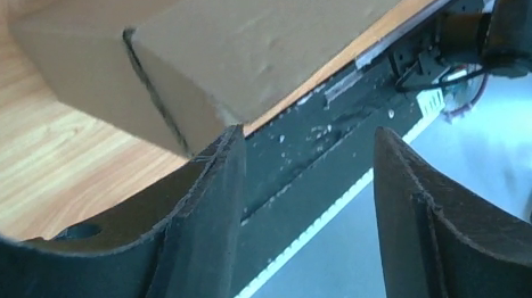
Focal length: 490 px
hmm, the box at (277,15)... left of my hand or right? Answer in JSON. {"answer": "left"}
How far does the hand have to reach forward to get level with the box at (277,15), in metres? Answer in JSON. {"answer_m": 0.054}
